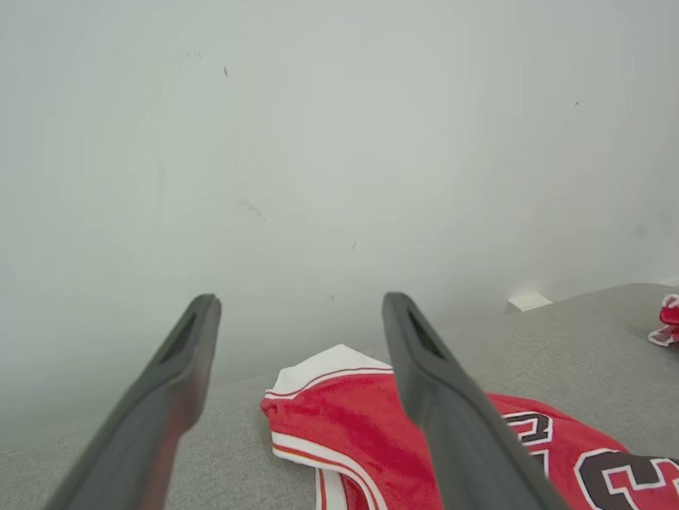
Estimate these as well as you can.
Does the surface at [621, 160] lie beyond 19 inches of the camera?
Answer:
yes
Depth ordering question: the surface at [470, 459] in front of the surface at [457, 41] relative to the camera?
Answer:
yes
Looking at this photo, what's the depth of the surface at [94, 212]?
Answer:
16.8 inches
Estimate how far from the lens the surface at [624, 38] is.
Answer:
25.9 inches
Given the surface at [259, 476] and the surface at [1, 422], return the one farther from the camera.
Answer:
the surface at [1, 422]
